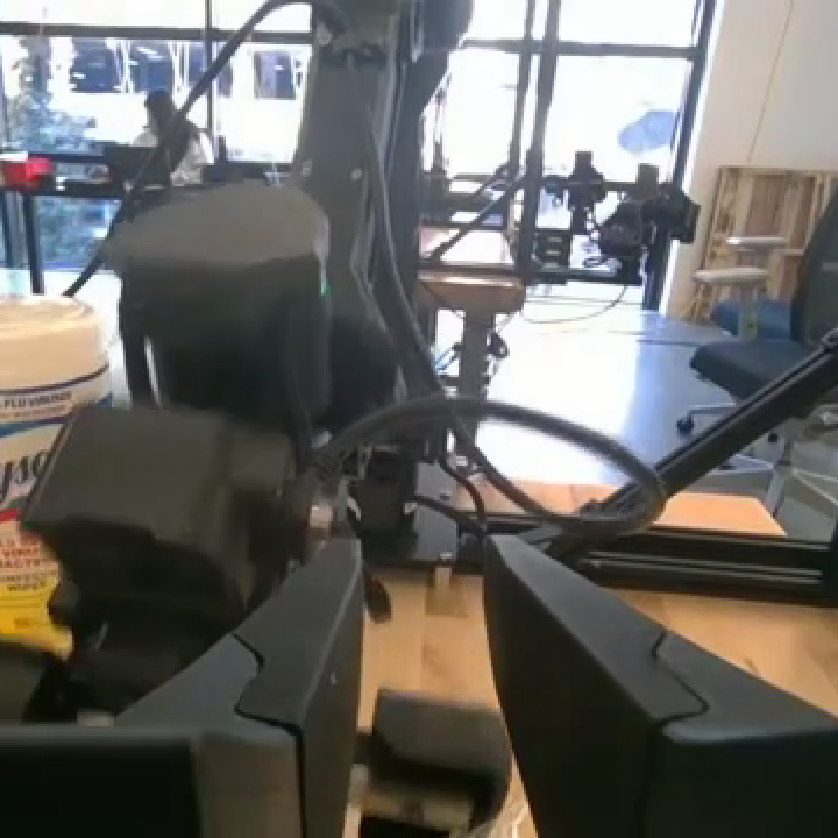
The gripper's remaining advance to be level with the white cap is 0.313 m.
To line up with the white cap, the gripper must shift left.
